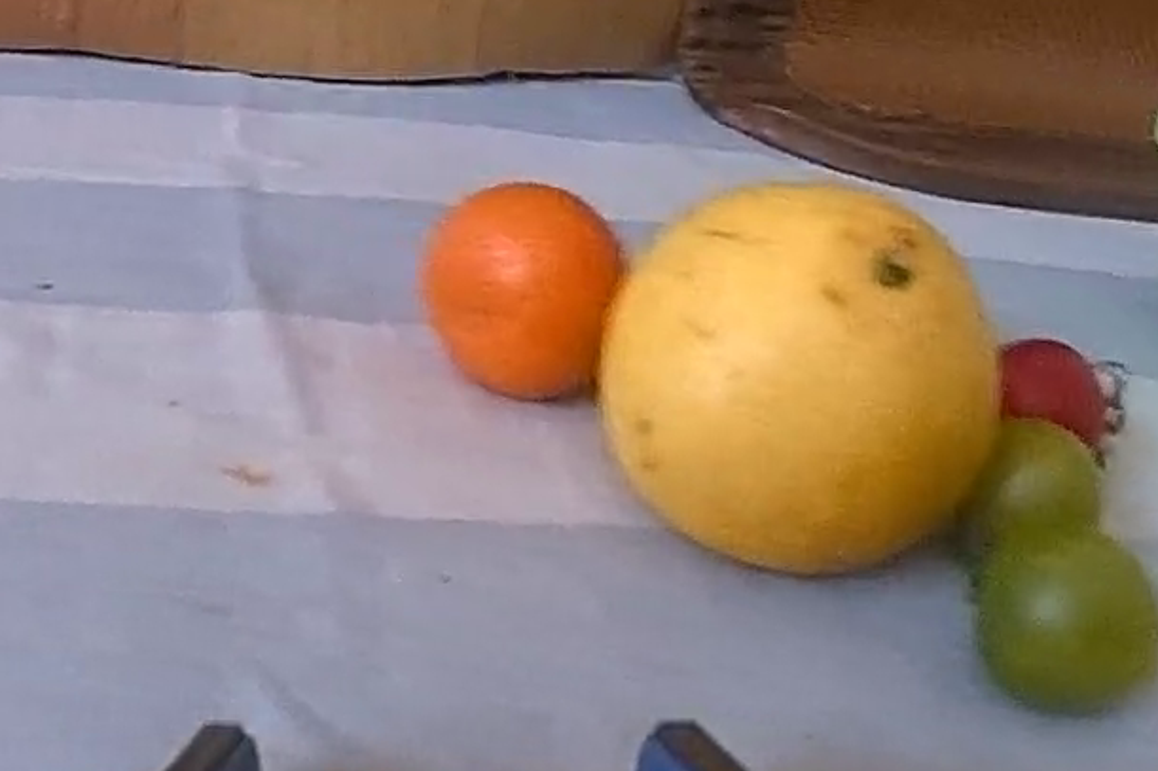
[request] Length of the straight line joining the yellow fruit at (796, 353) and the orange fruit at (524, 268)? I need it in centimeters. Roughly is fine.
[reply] 6 centimeters.
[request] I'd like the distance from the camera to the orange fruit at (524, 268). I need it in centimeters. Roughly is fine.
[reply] 24 centimeters.
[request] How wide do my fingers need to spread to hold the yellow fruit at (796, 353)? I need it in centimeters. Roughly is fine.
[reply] 6 centimeters.
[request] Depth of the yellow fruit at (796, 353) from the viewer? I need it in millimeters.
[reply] 199 millimeters.
